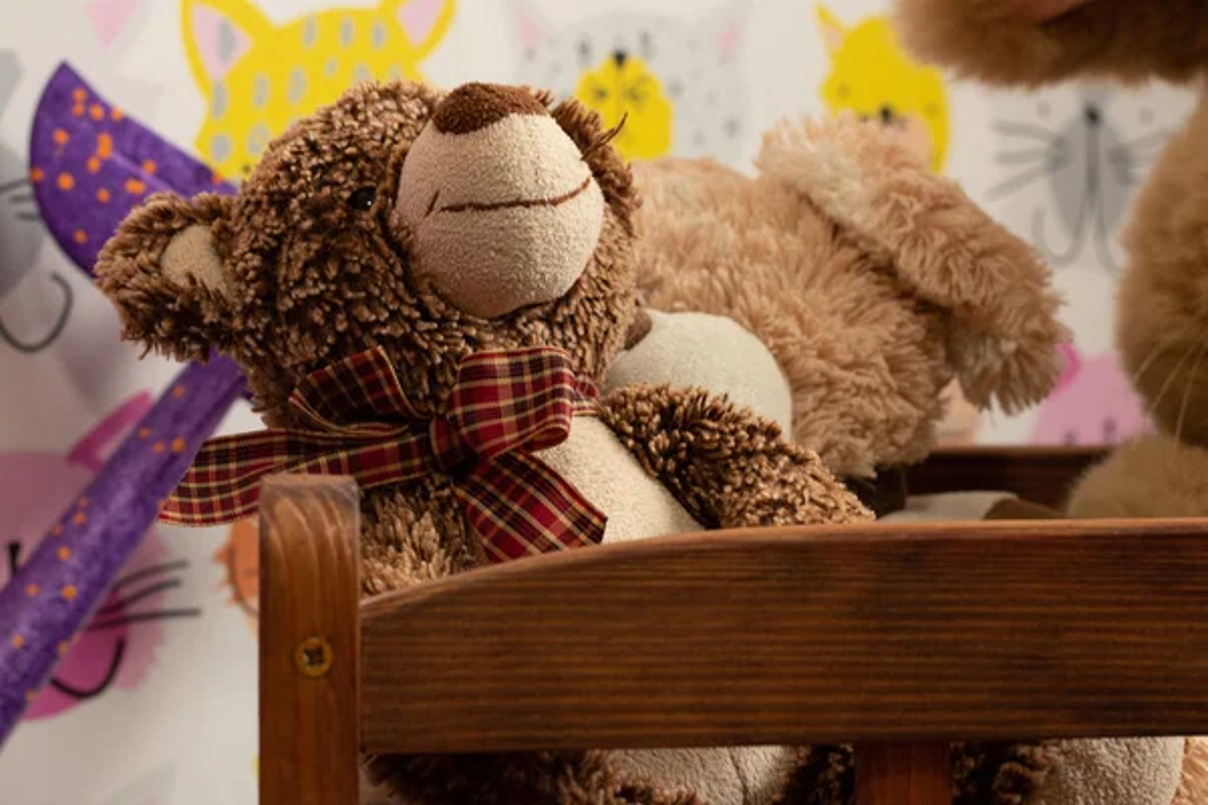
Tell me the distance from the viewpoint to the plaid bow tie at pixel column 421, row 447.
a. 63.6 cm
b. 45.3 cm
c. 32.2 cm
a. 63.6 cm

